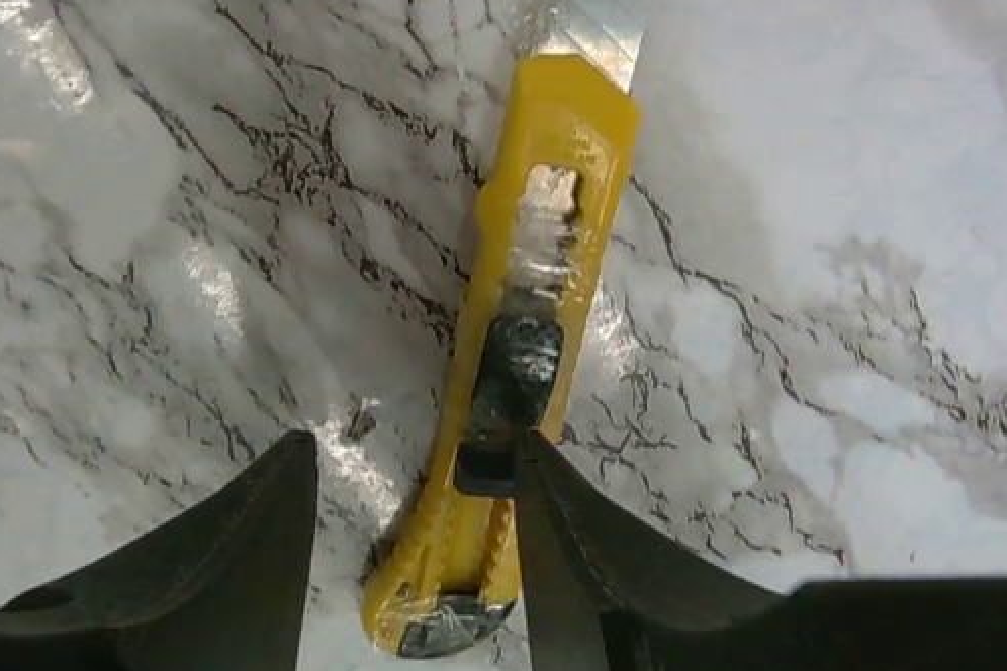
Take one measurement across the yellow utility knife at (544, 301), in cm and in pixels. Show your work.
Actual size ≈ 2.3 cm
Edge pixels: (472, 281), (587, 313)
Apparent size = √((587 − 472)² + (313 − 281)²) = 119 px
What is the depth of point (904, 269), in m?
0.16
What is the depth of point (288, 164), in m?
0.14
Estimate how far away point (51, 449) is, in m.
0.16
